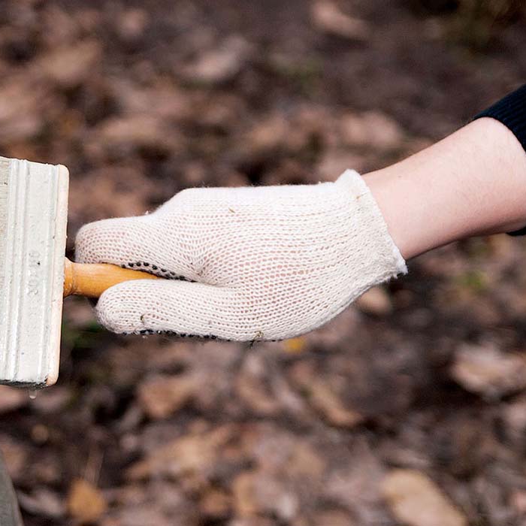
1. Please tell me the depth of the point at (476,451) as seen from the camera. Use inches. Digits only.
32.2
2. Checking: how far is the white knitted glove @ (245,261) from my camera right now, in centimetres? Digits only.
61.4
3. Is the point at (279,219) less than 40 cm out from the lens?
No
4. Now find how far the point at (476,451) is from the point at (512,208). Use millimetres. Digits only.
255
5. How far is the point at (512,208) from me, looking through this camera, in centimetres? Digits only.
63.4
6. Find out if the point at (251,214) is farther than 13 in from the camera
Yes
